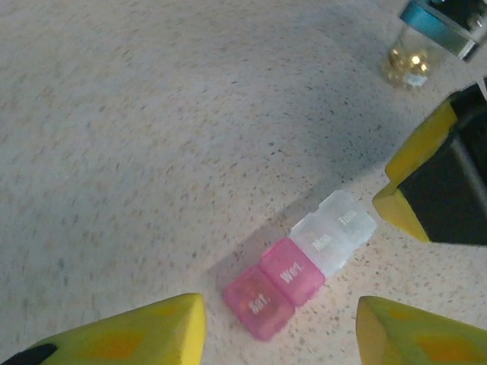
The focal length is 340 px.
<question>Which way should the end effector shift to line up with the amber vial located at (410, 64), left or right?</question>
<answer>right</answer>
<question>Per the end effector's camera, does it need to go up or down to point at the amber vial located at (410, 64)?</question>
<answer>up</answer>
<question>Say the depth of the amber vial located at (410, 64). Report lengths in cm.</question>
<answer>31.8</answer>
